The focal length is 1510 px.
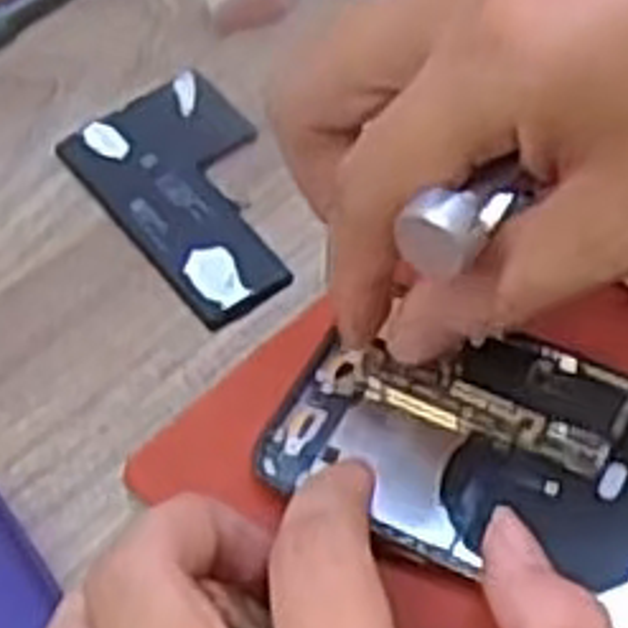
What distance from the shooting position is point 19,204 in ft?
1.614

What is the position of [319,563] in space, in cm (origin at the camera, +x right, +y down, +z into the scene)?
(0.1, 5.1, 30.6)

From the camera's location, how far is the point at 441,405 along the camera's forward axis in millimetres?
383

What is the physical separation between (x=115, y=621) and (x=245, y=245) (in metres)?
0.188

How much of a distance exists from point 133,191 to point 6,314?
58 mm

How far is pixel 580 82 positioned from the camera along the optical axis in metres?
0.305

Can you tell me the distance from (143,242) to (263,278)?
0.139ft

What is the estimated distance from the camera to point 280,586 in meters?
0.311

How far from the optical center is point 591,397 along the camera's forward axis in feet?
1.245

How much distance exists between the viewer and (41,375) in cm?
44.9

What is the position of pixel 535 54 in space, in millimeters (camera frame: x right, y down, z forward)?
(44, -52, 304)

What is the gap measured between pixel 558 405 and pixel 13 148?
8.71 inches

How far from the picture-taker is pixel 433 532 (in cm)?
36.2

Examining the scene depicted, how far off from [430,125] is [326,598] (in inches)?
3.95

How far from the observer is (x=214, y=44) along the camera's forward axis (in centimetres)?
53.6

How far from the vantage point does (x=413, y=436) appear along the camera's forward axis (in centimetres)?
38.2

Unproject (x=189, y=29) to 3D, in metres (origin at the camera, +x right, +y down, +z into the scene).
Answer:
(-0.045, -0.102, 0.542)
